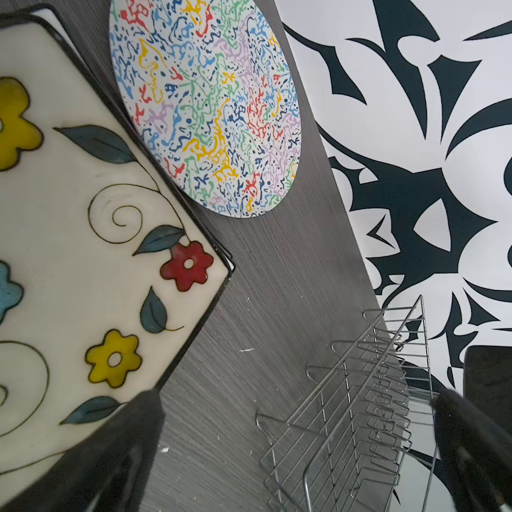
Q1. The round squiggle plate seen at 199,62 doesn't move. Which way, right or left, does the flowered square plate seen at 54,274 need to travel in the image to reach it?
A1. right

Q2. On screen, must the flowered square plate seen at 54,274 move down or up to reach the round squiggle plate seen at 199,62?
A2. up

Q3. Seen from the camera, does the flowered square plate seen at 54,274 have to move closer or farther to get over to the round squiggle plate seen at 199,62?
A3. farther

